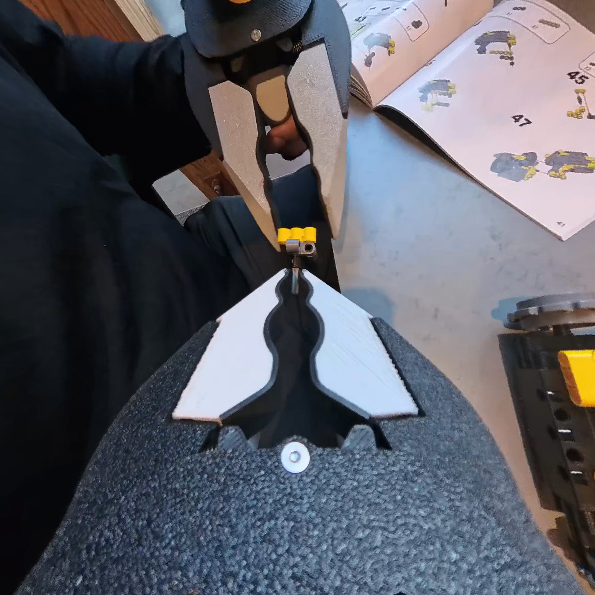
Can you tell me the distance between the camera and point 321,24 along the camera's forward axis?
134 mm

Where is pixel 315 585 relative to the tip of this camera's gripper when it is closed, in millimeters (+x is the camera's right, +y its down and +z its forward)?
(3, 57, -116)

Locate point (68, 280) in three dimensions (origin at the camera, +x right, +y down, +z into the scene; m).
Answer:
(-0.147, -0.011, 0.160)

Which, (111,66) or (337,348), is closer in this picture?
(337,348)

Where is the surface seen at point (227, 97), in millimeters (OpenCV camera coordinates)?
(-40, -116, 144)

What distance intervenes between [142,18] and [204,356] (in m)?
0.952

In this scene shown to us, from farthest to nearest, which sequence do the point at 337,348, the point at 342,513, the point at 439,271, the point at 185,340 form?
the point at 185,340
the point at 439,271
the point at 337,348
the point at 342,513

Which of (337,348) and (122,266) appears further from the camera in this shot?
(122,266)

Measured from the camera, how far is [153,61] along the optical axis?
24.0 cm

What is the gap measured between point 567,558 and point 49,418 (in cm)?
27.5

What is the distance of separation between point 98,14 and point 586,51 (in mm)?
846

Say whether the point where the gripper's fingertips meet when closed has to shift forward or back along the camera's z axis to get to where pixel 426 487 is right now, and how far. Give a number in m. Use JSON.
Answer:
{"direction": "back", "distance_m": 0.105}

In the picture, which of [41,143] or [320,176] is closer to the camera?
[320,176]

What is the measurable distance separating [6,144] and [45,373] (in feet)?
0.473

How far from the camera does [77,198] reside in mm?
184

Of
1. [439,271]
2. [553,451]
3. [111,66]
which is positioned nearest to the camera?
[553,451]

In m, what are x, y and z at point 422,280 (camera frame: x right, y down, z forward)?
(0.089, -0.012, 0.176)

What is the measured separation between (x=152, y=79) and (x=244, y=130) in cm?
19.1

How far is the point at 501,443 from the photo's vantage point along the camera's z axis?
14.0 centimetres

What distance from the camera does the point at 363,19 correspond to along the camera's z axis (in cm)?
22.8

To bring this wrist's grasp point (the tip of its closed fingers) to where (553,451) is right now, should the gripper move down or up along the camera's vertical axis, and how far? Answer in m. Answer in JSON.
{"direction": "down", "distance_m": 0.085}

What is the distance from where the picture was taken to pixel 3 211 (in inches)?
5.61

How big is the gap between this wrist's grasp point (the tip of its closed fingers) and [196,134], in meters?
0.247

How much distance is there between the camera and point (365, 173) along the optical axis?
21.3cm

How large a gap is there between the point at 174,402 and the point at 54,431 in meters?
0.133

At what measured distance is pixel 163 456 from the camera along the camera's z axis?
55mm

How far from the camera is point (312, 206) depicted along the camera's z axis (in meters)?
0.293
